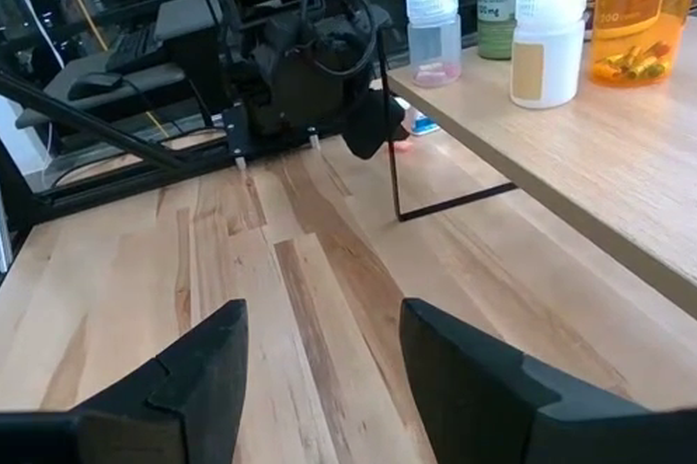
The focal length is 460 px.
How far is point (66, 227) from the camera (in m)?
0.618
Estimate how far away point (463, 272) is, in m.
0.375
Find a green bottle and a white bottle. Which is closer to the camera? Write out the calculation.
Green bottle: at (501, 37), depth ~ 30.6 cm
White bottle: at (549, 35), depth ~ 23.1 cm
Comparison: 23.1 < 30.6
Closer to the camera: white bottle
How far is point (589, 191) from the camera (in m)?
0.186
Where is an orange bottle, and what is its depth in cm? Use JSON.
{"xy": [641, 11], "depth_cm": 23.4}
